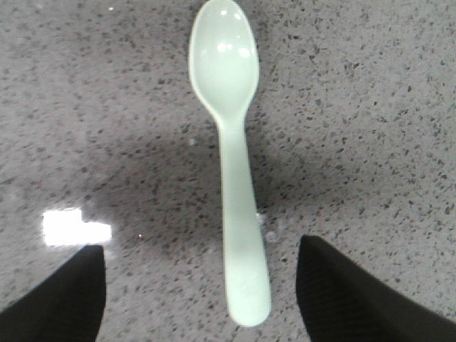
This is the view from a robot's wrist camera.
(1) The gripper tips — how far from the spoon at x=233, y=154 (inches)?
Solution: It's 2.9 in.
